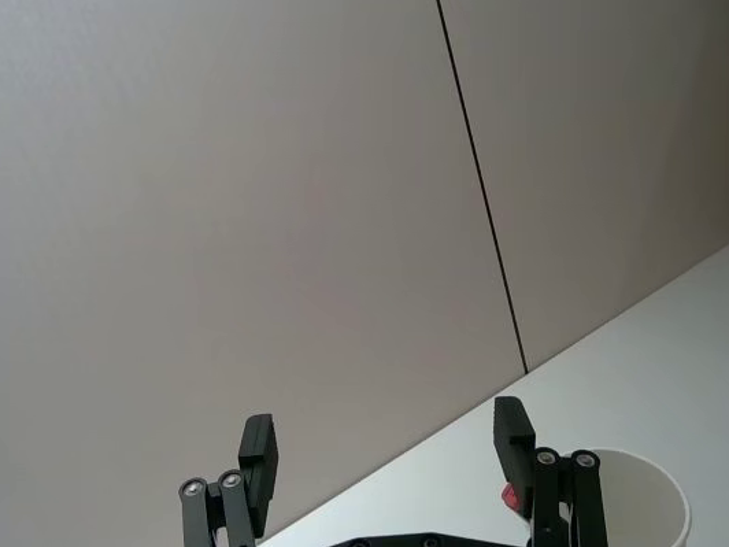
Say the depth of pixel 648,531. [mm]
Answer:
330
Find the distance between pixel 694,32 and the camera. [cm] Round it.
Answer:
66
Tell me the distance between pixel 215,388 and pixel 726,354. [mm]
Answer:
511
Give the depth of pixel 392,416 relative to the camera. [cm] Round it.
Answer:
55
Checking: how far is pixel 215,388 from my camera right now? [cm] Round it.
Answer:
46
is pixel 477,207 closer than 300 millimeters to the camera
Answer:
no
